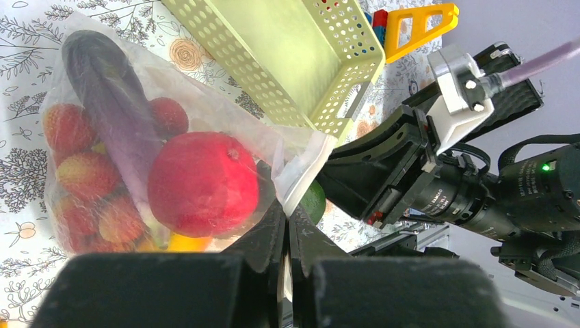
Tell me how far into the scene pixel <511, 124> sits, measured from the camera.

738 mm

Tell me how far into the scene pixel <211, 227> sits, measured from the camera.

185 mm

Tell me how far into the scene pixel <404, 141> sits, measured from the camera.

222 mm

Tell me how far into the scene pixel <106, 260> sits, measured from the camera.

34 mm

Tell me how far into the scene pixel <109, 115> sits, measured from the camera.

220 mm

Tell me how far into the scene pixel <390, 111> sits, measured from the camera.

656 mm

